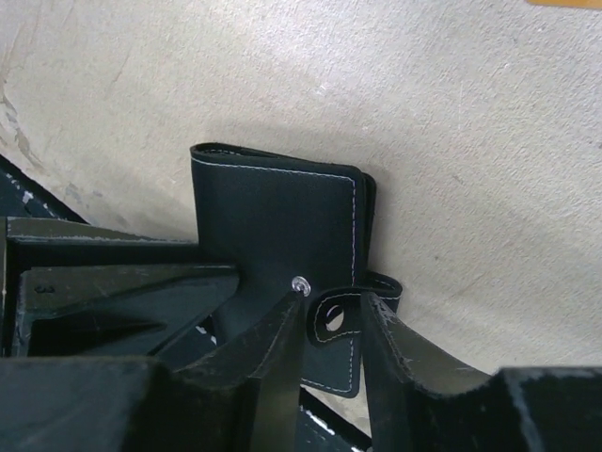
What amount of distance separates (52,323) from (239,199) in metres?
0.07

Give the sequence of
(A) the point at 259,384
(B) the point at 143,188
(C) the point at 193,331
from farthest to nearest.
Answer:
1. (C) the point at 193,331
2. (B) the point at 143,188
3. (A) the point at 259,384

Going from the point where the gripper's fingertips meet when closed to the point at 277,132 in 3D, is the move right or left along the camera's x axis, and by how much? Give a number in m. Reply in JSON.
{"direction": "left", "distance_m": 0.020}

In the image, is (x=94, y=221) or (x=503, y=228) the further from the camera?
(x=94, y=221)

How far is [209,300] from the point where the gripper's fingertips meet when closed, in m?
0.06

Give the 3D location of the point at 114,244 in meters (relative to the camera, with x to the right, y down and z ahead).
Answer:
(-0.074, 0.007, 0.169)

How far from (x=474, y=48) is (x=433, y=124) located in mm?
25

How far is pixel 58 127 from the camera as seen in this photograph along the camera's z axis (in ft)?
0.72

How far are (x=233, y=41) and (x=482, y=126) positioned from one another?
0.309 ft

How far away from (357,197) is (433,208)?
0.091ft

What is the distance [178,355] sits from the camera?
0.25 metres

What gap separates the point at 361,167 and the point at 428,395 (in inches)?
4.52

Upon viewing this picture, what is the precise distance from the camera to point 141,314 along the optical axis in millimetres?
161

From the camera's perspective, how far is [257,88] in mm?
157

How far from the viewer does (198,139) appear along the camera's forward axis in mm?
180

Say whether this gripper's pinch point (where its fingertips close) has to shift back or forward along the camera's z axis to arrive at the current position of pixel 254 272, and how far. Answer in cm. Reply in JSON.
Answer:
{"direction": "forward", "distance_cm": 2.8}

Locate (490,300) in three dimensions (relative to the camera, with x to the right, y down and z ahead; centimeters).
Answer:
(7.0, 2.8, 14.5)

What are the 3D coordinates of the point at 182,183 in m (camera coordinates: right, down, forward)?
(-0.055, -0.020, 0.195)

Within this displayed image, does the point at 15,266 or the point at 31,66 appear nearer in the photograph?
the point at 15,266

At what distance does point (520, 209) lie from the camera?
0.13 m

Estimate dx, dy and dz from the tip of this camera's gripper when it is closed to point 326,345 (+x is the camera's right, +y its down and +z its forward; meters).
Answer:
(-0.001, 0.018, 0.009)

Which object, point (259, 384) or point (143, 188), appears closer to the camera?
point (259, 384)

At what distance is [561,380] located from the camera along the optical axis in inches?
1.20

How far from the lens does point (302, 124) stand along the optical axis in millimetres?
154

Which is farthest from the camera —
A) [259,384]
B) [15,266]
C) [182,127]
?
[182,127]

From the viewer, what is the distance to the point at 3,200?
26.9 centimetres
